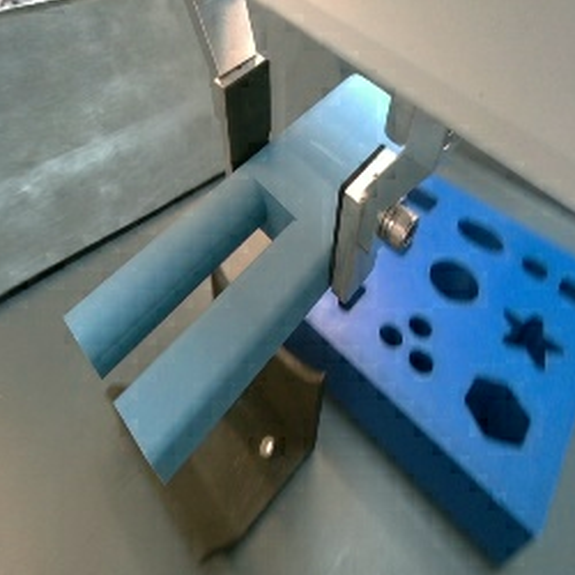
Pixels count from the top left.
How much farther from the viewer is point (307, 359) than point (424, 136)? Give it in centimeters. 21.1
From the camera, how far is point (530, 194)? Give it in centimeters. 48.9
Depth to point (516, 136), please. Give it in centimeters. 6.2
